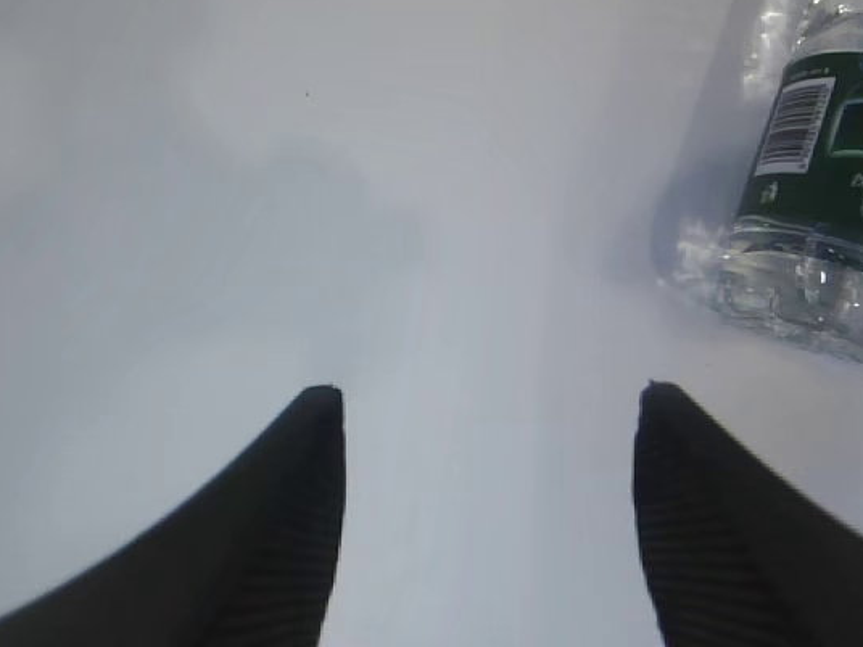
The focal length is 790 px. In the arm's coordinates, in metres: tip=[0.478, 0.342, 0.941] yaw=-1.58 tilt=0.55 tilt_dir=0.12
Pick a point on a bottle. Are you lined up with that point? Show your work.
Bottle: pixel (829, 256)
Going straight down, the gripper lands at: (517, 403)
Gap right in the picture ~ 0.091 m
Gap up in the picture ~ 0.044 m
Picture right, in the arm's axes = (cos(yaw), sin(yaw)) = (cos(-1.58), sin(-1.58)) = (-0.009, -1.000)
Picture up, in the arm's axes = (-sin(yaw), cos(yaw)) = (1.000, -0.009)
Move = gap right * picture right + gap up * picture up = 0.091 * (-0.009, -1.000) + 0.044 * (1.000, -0.009) = (0.043, -0.091) m
Target = tip + move = (0.478, 0.342) + (0.043, -0.091) = (0.521, 0.251) m
Distance to move = sqrt(0.043**2 + (-0.091)**2) = 0.101 m
Lined up (within 0.02 m)? 0.101 >= 0.02, so no
